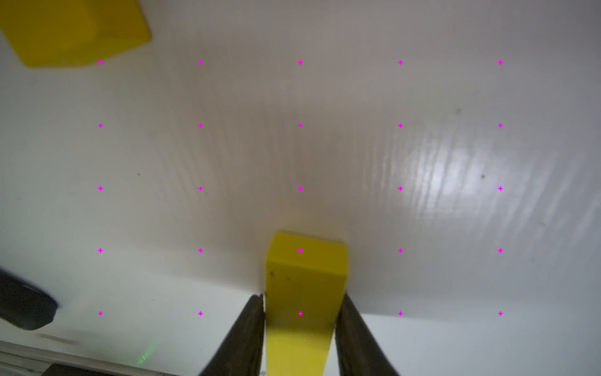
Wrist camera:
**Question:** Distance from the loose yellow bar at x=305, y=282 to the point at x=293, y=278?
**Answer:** about 5 millimeters

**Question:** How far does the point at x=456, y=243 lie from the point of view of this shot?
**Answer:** about 71 millimeters

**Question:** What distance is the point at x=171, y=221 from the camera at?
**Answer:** about 92 millimeters

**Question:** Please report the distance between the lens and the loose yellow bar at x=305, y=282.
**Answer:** about 73 millimeters

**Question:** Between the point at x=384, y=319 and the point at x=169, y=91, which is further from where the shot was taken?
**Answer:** the point at x=384, y=319

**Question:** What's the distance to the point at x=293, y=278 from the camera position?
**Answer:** about 73 millimeters

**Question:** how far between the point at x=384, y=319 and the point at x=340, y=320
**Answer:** about 27 millimeters

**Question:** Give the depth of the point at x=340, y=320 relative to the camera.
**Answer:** about 83 millimeters

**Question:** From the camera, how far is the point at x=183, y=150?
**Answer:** about 74 millimeters

